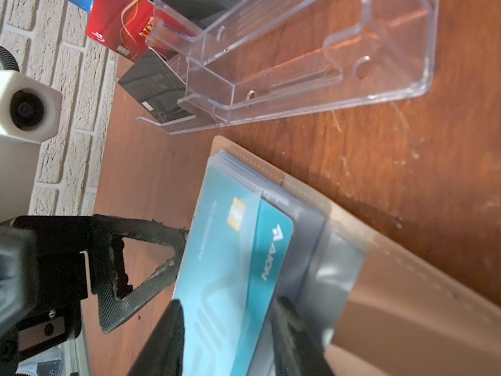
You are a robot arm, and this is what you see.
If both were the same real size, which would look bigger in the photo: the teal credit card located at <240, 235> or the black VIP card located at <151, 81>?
the teal credit card
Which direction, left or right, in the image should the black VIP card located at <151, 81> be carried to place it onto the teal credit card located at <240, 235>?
right
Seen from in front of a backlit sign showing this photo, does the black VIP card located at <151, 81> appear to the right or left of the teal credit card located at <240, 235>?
left
